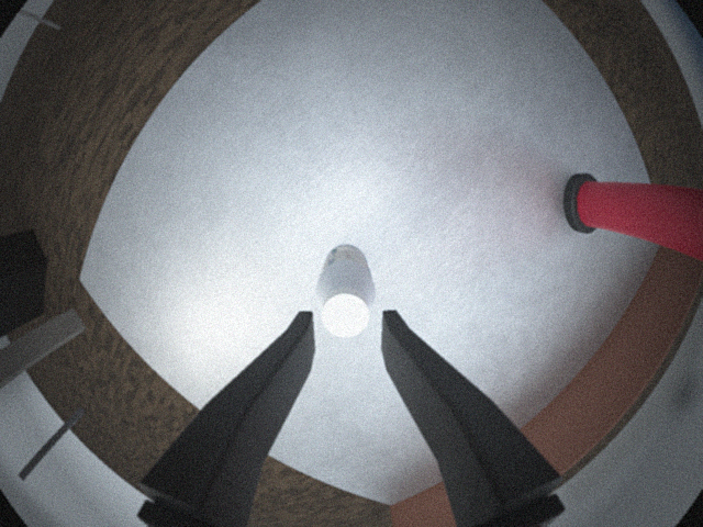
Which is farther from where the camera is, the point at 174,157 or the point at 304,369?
the point at 174,157

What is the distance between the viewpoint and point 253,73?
23.5 cm

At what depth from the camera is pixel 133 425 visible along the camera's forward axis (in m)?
1.25

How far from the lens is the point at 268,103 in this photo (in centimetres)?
24.6

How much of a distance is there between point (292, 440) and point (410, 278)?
1.106ft

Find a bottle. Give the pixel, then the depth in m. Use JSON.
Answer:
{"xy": [345, 301], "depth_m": 0.158}

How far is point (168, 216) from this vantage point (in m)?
0.27

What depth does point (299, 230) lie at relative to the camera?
0.28 m

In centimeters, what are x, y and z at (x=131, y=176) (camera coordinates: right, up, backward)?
(-30.9, 12.2, -25.7)

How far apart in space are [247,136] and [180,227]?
141 mm

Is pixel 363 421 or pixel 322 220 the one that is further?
pixel 363 421

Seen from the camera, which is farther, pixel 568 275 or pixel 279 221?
pixel 568 275

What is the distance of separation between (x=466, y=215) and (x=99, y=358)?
7.100 ft

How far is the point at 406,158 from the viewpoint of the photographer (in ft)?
0.87

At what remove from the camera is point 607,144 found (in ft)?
0.82

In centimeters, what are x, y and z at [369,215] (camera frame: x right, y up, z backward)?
(2.0, 5.2, -28.0)

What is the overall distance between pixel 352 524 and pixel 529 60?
3.07 meters

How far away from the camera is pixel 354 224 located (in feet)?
0.92
